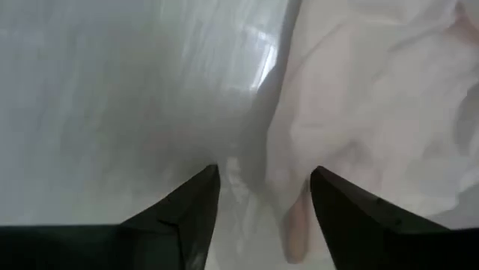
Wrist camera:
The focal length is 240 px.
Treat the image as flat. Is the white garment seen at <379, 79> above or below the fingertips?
Above.

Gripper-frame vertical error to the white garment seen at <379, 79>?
0.041 m up.

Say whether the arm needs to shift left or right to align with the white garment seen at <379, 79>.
Right.

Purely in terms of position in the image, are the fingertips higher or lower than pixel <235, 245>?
Higher.

